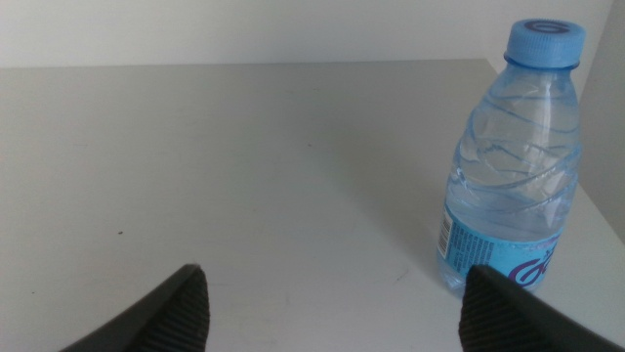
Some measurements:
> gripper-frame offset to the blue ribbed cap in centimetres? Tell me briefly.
Roughly 9.3cm to the right, 5.8cm up and 9.9cm forward.
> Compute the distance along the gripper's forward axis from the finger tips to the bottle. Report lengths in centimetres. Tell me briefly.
About 10.5cm, forward only.
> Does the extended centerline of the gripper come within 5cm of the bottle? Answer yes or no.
No.
